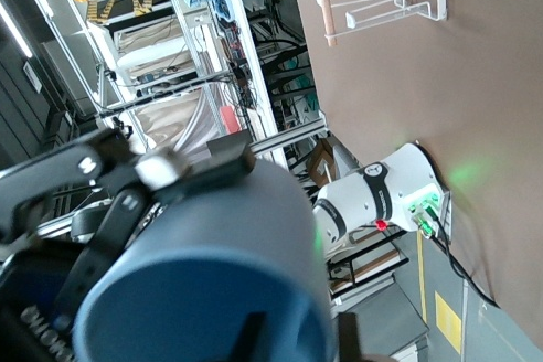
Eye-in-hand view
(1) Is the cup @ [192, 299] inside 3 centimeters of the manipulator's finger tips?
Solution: No
